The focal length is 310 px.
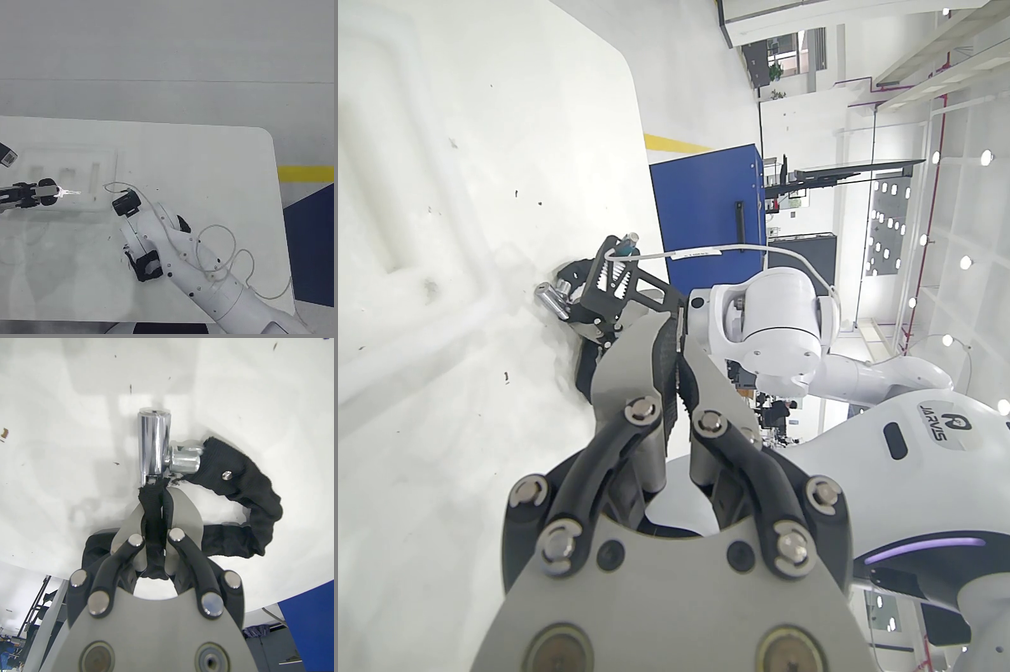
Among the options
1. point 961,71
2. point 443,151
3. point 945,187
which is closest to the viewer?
point 443,151

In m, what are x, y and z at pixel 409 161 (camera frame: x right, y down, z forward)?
(-0.169, -0.112, 0.186)

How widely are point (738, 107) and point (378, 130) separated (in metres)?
5.987

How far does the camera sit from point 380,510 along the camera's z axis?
18.9 centimetres

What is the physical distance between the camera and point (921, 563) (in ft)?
1.094

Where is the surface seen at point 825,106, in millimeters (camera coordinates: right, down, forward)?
(2946, -4473, 5681)

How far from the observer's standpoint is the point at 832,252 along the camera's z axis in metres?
3.655

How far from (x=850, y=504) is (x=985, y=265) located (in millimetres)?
5925

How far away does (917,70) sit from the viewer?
483.6 centimetres

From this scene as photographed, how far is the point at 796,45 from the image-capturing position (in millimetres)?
5218

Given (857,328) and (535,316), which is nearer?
(535,316)

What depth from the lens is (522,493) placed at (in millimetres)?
71

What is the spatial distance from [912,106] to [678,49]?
5.616 metres

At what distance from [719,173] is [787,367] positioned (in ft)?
2.276

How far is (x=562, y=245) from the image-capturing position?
383mm

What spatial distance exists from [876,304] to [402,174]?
747.7cm

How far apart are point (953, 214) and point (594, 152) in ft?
22.186

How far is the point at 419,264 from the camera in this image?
0.637 feet

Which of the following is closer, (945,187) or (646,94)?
(646,94)

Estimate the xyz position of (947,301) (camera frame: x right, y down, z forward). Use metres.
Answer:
(4.778, -0.611, 5.029)

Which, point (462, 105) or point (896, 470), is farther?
point (896, 470)

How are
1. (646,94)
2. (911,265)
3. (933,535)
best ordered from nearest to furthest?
(933,535) < (646,94) < (911,265)

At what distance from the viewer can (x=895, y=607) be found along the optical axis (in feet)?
11.207
